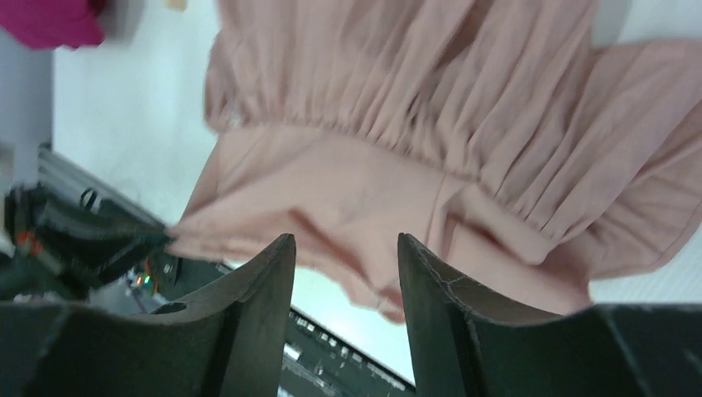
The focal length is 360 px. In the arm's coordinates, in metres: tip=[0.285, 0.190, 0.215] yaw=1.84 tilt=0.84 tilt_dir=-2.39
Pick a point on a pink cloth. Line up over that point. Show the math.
Pink cloth: pixel (432, 119)
Going straight down, the gripper lands at: (424, 198)
Gap right in the picture ≈ 0.003 m
Gap up in the picture ≈ 0.054 m
Picture right, in the arm's axes = (cos(yaw), sin(yaw)) = (cos(1.84), sin(1.84)) = (-0.266, 0.964)
Picture up, in the arm's axes = (-sin(yaw), cos(yaw)) = (-0.964, -0.266)
Move = gap right × picture right + gap up × picture up = 0.003 × (-0.266, 0.964) + 0.054 × (-0.964, -0.266) = (-0.053, -0.011) m
Target = tip + move = (0.285, 0.190) + (-0.053, -0.011) = (0.232, 0.179) m
Length of the move = √((-0.053)² + (-0.011)²) = 0.054 m
Lined up before moving (within 0.02 m)? 0.054 ≥ 0.02, so no
